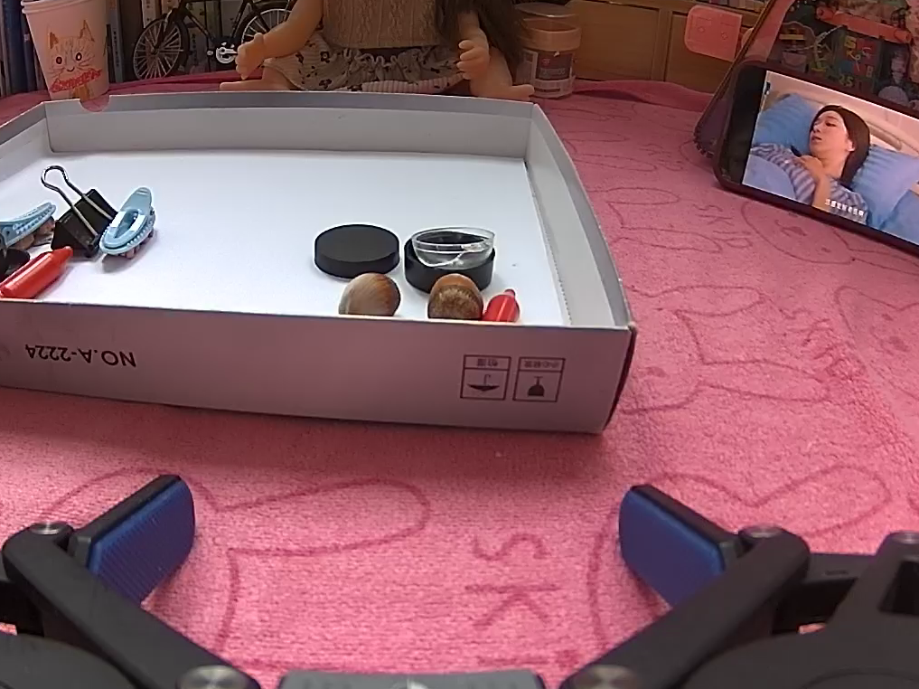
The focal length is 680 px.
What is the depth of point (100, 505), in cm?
15.7
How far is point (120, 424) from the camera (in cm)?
18.2
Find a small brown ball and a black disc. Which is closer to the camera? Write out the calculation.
Small brown ball: pixel (372, 294), depth ≈ 22.0 cm
Black disc: pixel (352, 249), depth ≈ 26.0 cm
Compare the depths: 22.0 < 26.0
Answer: small brown ball
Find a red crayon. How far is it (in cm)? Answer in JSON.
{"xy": [41, 269], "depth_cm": 23.4}
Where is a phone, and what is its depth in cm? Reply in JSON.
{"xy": [869, 167], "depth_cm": 31.5}
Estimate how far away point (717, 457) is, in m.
0.18
